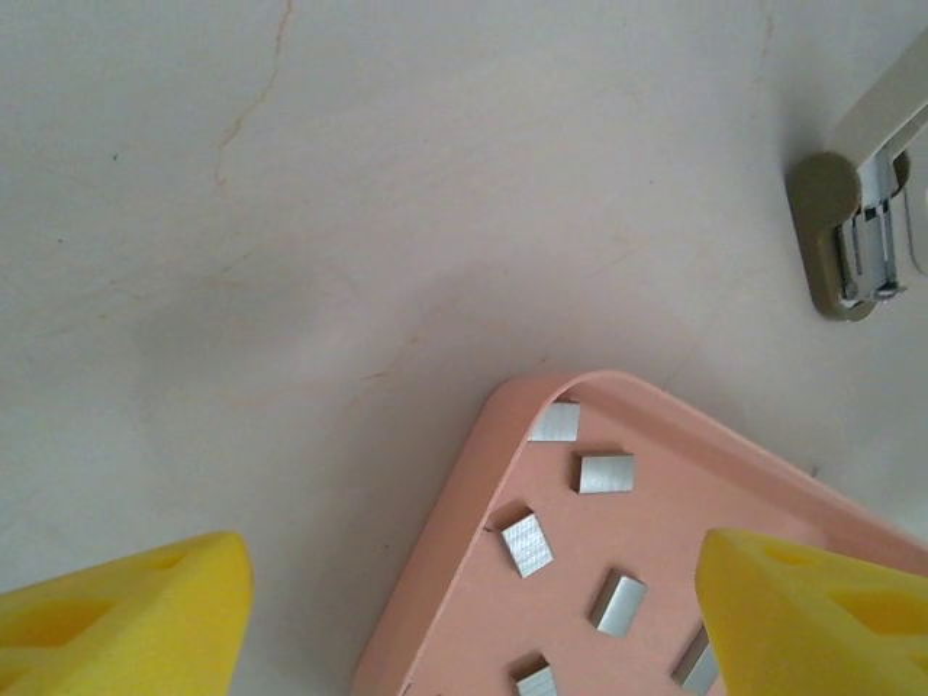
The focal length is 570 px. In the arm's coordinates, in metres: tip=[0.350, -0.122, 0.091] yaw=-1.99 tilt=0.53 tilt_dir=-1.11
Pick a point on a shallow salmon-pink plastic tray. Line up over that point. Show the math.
Shallow salmon-pink plastic tray: pixel (461, 622)
Where the gripper would land: (383, 458)
Offset right in the picture ≈ 0.023 m
Offset up in the picture ≈ -0.054 m
Picture right, in the arm's axes = (cos(yaw), sin(yaw)) = (cos(-1.99), sin(-1.99)) = (-0.407, -0.913)
Picture up, in the arm's axes = (-sin(yaw), cos(yaw)) = (0.913, -0.407)
Move = offset right × picture right + offset up × picture up = 0.023 × (-0.407, -0.913) + (-0.054) × (0.913, -0.407) = (-0.059, 0.001) m
New position = tip + move = (0.350, -0.122) + (-0.059, 0.001) = (0.291, -0.121) m
Distance to move = √((-0.059)² + 0.001²) = 0.059 m
Already lined up (within 0.02 m)? 0.059 ≥ 0.02, so no
